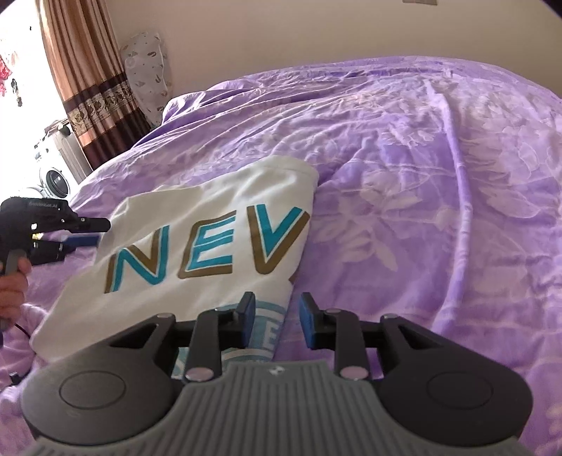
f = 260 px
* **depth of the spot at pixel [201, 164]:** 41.9 cm
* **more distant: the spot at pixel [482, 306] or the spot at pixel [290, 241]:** the spot at pixel [290, 241]
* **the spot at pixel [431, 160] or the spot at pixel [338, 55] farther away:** the spot at pixel [338, 55]
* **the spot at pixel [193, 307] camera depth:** 18.3 cm
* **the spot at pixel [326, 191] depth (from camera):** 30.3 cm
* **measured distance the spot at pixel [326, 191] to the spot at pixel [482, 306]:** 21.0 cm
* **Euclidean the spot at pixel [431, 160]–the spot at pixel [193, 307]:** 31.3 cm
